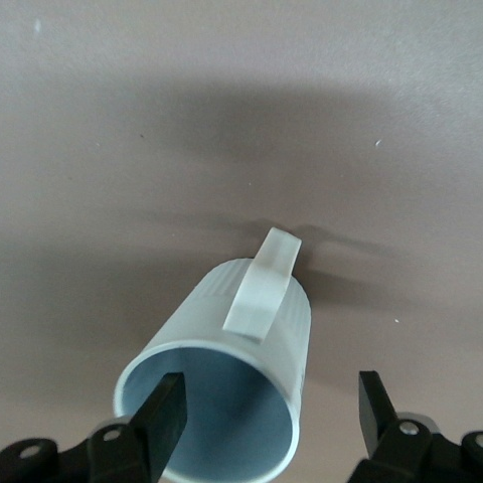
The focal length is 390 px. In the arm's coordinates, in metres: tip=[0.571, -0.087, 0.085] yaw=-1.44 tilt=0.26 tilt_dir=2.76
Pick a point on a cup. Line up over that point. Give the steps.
Cup: pixel (247, 352)
Where the gripper would land: (297, 293)
Offset right in the picture ≈ -0.005 m
Offset up in the picture ≈ 0.028 m (measured in the arm's xy plane; from this camera angle, the point appears below the landing spot)
Picture right, in the arm's axes = (cos(yaw), sin(yaw)) = (cos(-1.44), sin(-1.44)) = (0.130, -0.991)
Picture up, in the arm's axes = (-sin(yaw), cos(yaw)) = (0.991, 0.130)
Move = offset right × picture right + offset up × picture up = -0.005 × (0.130, -0.991) + 0.028 × (0.991, 0.130) = (0.027, 0.009) m
New position = tip + move = (0.571, -0.087) + (0.027, 0.009) = (0.598, -0.078) m
Length of the move = √(0.027² + 0.009²) = 0.028 m
Lined up before moving (within 0.02 m)? 0.028 ≥ 0.02, so no
